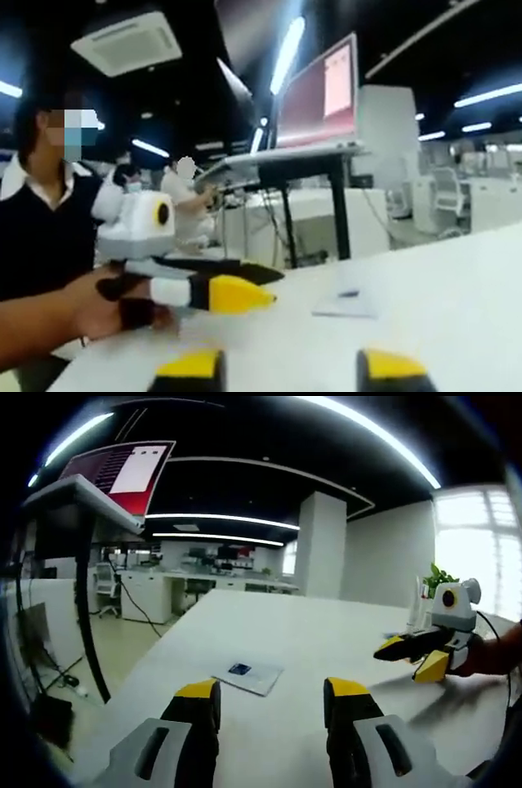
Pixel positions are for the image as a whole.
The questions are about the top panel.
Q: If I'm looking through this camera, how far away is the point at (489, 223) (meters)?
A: 1.95
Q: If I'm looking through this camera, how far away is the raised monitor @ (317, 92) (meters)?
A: 0.59
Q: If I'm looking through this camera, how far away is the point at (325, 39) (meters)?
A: 3.06
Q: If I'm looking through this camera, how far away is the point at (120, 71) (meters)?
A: 2.70
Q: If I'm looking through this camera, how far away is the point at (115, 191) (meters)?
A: 0.23
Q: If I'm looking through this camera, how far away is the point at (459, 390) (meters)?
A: 0.09
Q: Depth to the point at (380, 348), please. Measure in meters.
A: 0.16
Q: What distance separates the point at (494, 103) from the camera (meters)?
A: 3.52
